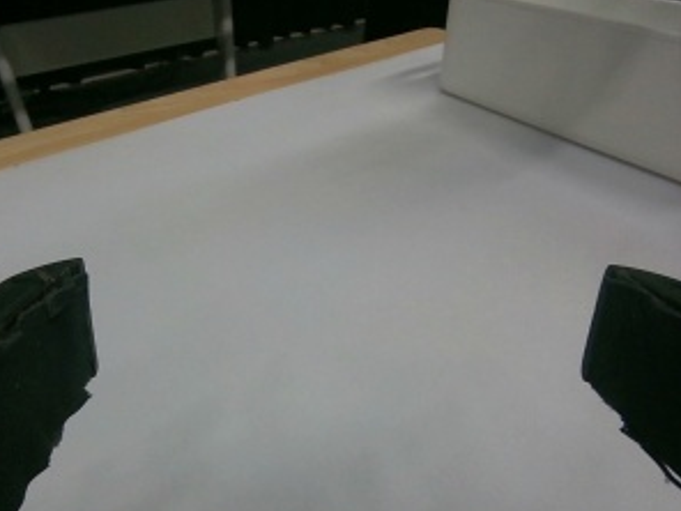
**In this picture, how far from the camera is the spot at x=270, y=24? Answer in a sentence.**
I'd say 244.0 centimeters.

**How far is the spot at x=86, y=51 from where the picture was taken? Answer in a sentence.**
The spot at x=86, y=51 sits about 155.1 centimeters away.

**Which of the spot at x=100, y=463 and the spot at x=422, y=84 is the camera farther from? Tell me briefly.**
Farther: the spot at x=422, y=84

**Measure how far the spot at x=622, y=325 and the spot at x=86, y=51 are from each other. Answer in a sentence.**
The distance is about 183.5 centimeters.

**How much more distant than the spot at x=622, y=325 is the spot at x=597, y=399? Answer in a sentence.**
The spot at x=597, y=399 is farther by 14.4 centimeters.

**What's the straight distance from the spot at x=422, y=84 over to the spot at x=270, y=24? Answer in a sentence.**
It's about 219.8 centimeters.

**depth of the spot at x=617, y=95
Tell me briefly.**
Close to 38.6 centimeters.

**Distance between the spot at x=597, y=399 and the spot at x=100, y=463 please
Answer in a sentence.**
They're about 21.3 centimeters apart.

